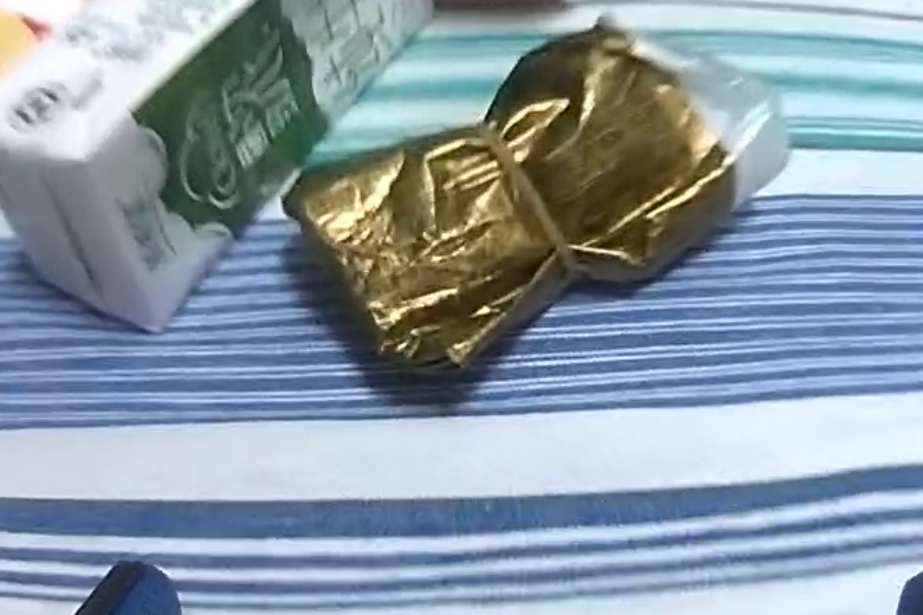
Query: Assuming the camera doesn't move, which way should the gold foil packet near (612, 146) be pushed sideways so it sits in the horizontal centre of the image?
Result: left
Query: Looking at the gripper camera image, is the gold foil packet narrower than 2.6 in? Yes or no?
Result: yes
